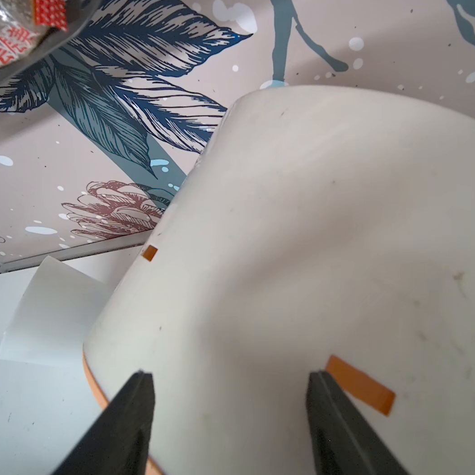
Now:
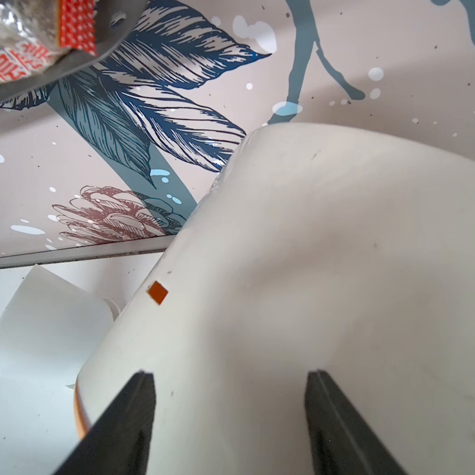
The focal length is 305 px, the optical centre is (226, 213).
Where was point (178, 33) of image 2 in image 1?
[162, 22]
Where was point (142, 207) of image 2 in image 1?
[145, 199]
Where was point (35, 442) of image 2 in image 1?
[61, 424]
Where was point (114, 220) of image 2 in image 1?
[121, 214]
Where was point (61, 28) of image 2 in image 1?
[35, 9]
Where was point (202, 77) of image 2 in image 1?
[190, 64]
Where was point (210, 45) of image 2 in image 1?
[193, 31]
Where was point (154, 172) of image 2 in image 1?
[154, 163]
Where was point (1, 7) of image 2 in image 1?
out of view
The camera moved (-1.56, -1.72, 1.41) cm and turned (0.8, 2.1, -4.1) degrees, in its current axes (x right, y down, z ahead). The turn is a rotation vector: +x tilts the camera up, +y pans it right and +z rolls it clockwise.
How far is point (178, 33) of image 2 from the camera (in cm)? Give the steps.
In image 1: (162, 22)
Lens distortion: small, but non-square pixels can throw off triangulation
Estimated depth ~ 27.1 cm
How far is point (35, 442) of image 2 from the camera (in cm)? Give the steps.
In image 1: (61, 424)
Lens distortion: small, but non-square pixels can throw off triangulation
Estimated depth ~ 41.6 cm
